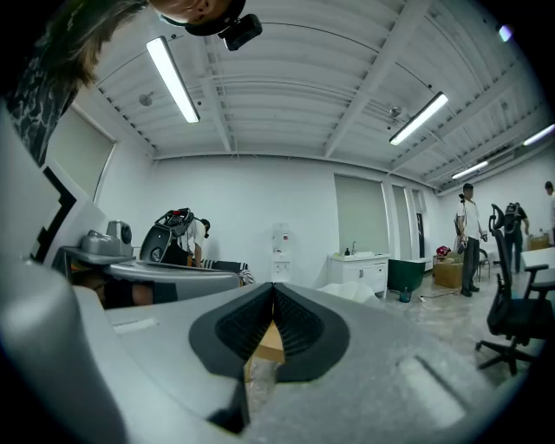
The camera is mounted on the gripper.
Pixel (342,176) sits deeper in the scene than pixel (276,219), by 1.2 feet.
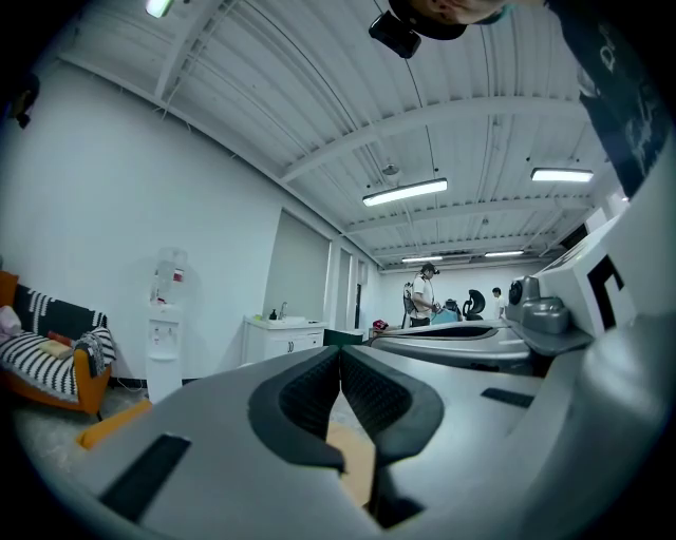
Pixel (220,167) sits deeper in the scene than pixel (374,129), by 0.6 feet.
